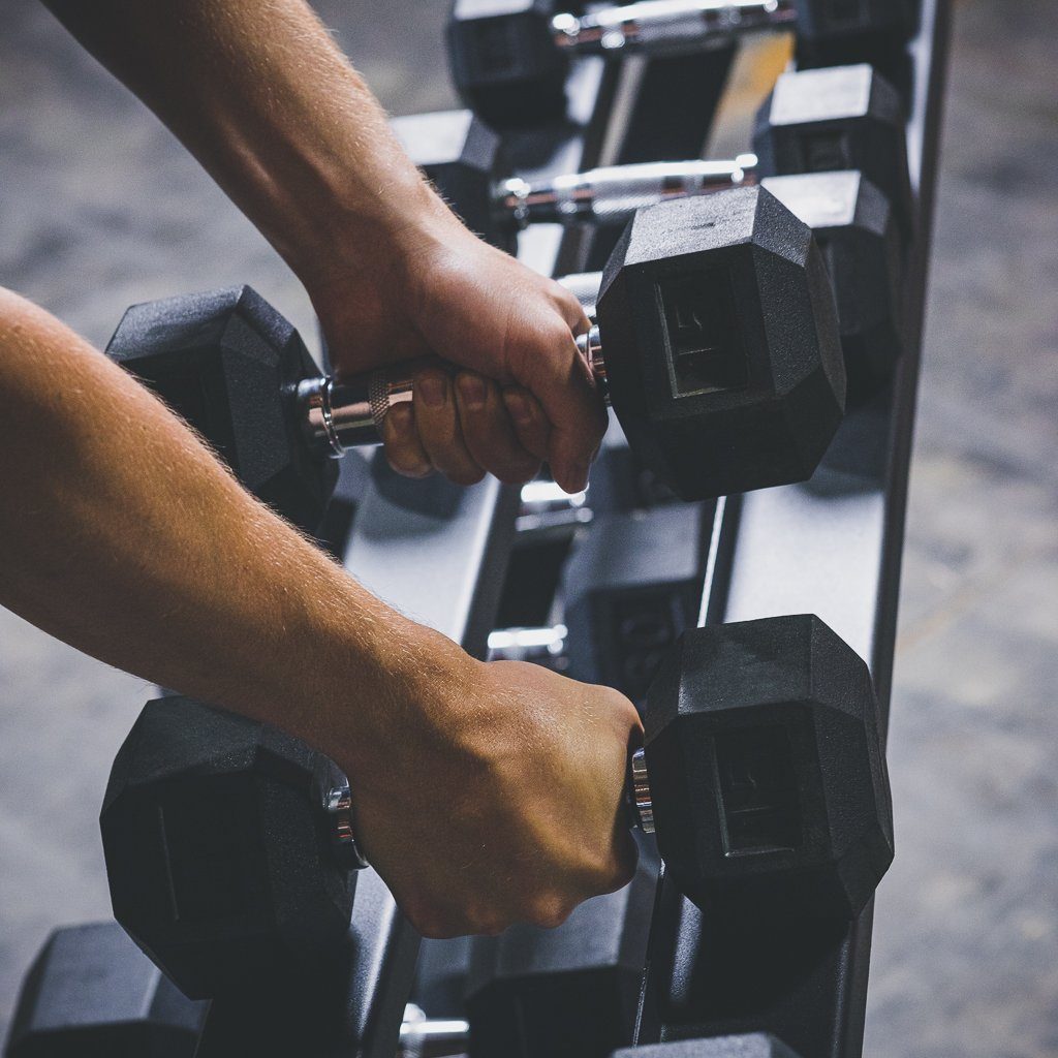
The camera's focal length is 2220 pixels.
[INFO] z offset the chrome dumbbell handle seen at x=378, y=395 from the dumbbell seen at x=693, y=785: 136 mm.
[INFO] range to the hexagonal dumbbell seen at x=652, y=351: 903 mm.
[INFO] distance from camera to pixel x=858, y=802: 841 mm.
